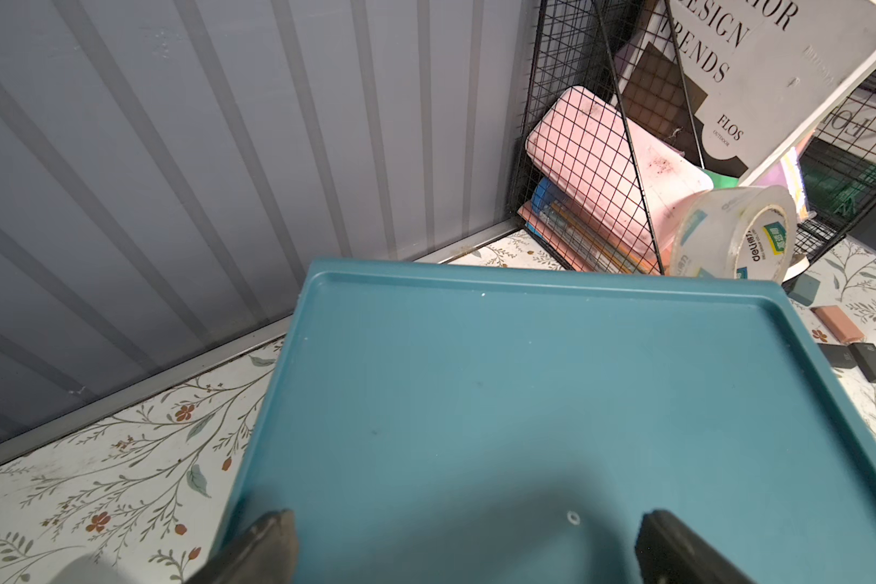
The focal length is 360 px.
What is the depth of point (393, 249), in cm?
47.2
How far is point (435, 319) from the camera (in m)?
0.144
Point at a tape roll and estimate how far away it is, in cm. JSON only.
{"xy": [738, 223], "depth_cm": 29.8}
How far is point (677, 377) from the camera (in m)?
0.134
